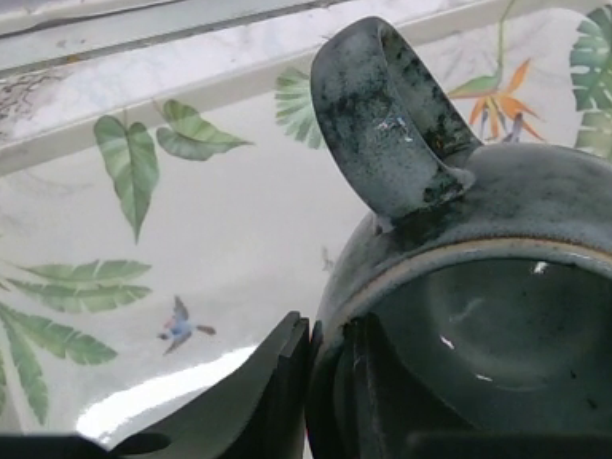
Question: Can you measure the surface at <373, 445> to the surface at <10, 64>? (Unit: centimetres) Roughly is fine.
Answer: The direct distance between the surface at <373, 445> and the surface at <10, 64> works out to 41 centimetres.

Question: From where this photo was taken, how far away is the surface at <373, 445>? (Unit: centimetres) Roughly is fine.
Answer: The surface at <373, 445> is at a depth of 7 centimetres.

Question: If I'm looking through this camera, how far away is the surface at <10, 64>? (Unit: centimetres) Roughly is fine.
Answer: From the lens, the surface at <10, 64> is about 41 centimetres away.

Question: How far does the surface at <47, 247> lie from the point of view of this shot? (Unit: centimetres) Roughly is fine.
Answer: Measured from the camera, the surface at <47, 247> is 37 centimetres away.

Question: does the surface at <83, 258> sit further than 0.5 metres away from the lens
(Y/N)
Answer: N.

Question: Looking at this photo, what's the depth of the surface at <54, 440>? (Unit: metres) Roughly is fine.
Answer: The surface at <54, 440> has a depth from the camera of 0.03 metres.

